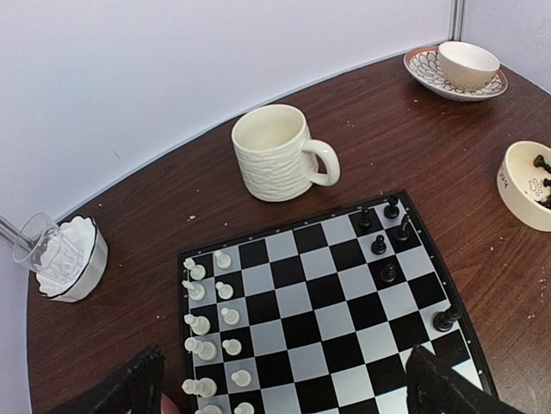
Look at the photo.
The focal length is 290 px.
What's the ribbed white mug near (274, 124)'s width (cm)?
Approximately 9.5 centimeters.
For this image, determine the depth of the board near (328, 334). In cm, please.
Approximately 24.8 centimeters.
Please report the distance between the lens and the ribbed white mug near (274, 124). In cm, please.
Approximately 36.0 centimeters.
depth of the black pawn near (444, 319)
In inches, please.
Approximately 8.4 inches.
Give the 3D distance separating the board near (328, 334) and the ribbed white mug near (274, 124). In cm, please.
Approximately 25.6 centimeters.
